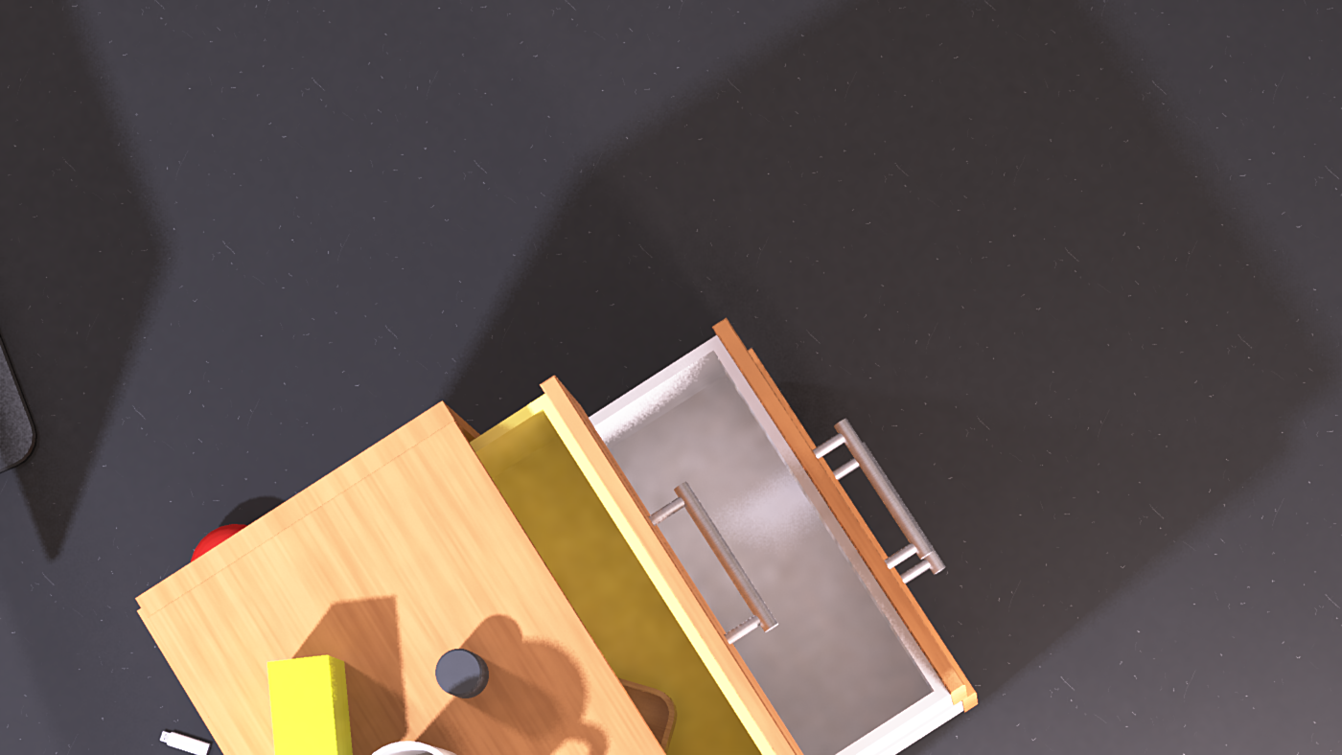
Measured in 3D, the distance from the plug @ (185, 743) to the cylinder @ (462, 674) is 63 cm.
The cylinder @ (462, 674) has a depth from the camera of 232 cm.
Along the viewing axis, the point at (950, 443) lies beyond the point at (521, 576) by 51 cm.
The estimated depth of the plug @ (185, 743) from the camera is 289 cm.
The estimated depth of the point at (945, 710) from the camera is 271 cm.
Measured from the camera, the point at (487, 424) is 292 cm away.
